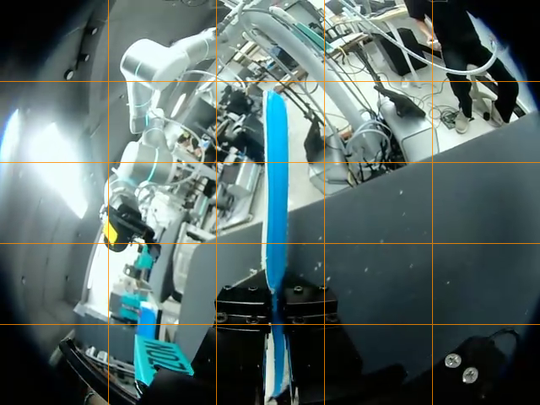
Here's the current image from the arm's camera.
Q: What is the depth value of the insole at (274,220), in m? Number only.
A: 0.081
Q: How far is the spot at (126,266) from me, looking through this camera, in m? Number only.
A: 3.048
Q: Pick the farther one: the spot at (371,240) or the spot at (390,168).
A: spot at (390,168)
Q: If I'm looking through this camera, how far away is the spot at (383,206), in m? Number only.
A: 0.187
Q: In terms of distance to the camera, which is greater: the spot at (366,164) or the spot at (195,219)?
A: spot at (195,219)
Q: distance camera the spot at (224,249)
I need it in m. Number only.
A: 0.438
